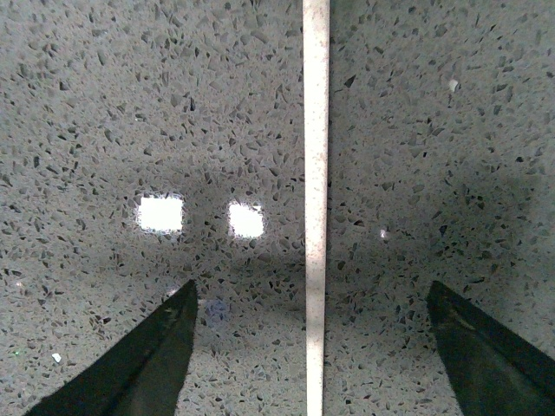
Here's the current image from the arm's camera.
The surface at x=519, y=113 and the surface at x=343, y=139 are 49 mm apart.
Seen from the camera, the surface at x=433, y=375 lies at a depth of 117 mm.
Seen from the camera, the surface at x=450, y=226 lies at a depth of 104 mm.
From the look of it, the surface at x=343, y=139 is 99 mm from the camera.
The camera sees the surface at x=519, y=113 at a depth of 96 mm.
